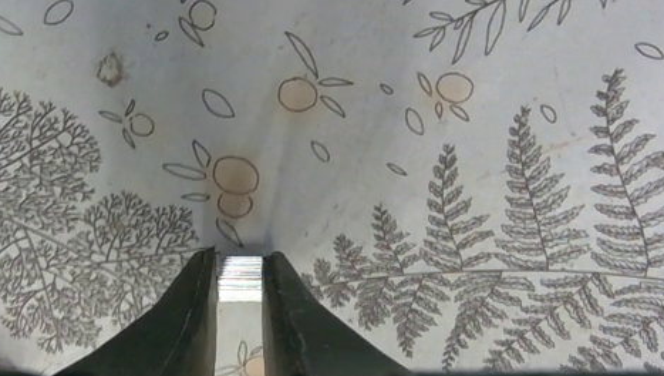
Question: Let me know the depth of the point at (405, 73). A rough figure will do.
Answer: Around 14 cm.

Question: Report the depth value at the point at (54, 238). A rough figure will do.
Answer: Around 15 cm.

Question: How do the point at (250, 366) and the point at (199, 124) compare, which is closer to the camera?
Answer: The point at (199, 124).

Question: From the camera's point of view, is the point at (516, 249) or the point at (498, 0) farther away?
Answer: The point at (516, 249).

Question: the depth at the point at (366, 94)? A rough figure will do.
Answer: Around 14 cm.

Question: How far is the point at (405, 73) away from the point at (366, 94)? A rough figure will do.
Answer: Around 1 cm.

